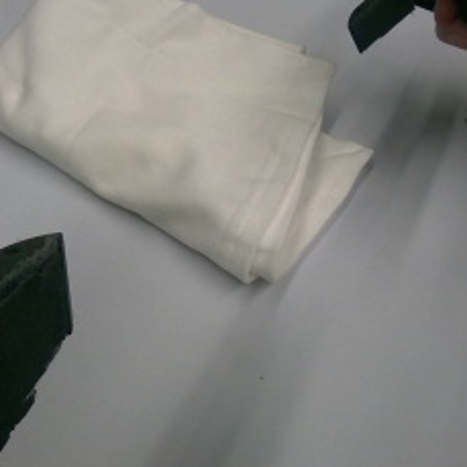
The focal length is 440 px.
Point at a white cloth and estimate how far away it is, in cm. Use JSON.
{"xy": [164, 102], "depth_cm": 23.8}
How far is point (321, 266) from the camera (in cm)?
22.1
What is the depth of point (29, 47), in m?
0.232
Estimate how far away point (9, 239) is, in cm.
20.2
